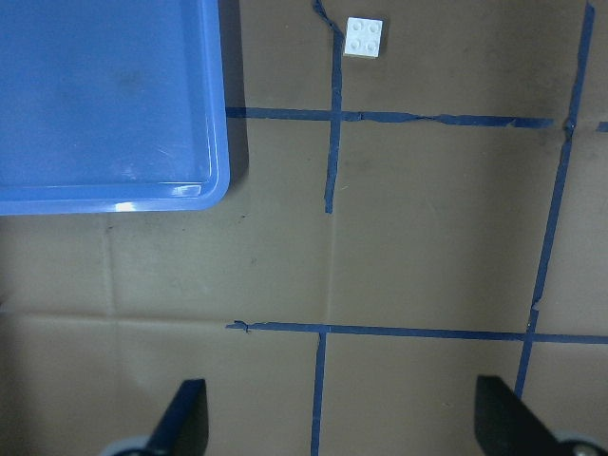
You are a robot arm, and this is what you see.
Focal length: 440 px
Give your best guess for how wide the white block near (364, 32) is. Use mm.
33 mm
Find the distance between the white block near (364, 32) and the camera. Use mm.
411 mm
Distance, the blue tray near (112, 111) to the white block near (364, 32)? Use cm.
26.5 cm
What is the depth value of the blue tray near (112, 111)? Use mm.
455 mm
